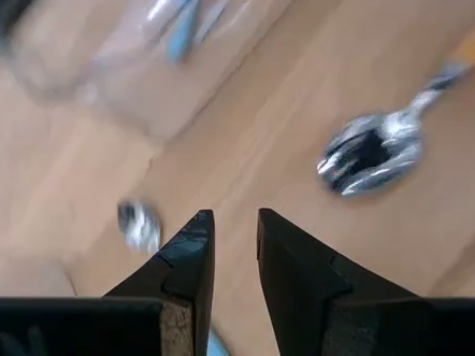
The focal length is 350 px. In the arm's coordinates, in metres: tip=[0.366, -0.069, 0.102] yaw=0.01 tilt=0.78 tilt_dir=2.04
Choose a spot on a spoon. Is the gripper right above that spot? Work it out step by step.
Spoon: at (374, 151)
Where the gripper would land: (291, 253)
Offset right in the picture ≈ 0.052 m
Offset up in the picture ≈ 0.053 m
Picture right, in the arm's axes = (cos(yaw), sin(yaw)) = (cos(0.01), sin(0.01)) = (1.000, 0.010)
Picture up, in the arm's axes = (-sin(yaw), cos(yaw)) = (-0.010, 1.000)
Move = offset right × picture right + offset up × picture up = 0.052 × (1.000, 0.010) + 0.053 × (-0.010, 1.000) = (0.051, 0.054) m
New position = tip + move = (0.366, -0.069) + (0.051, 0.054) = (0.417, -0.015) m
Distance to move = √(0.051² + 0.054²) = 0.074 m
Lined up (within 0.02 m)? 0.074 ≥ 0.02, so no
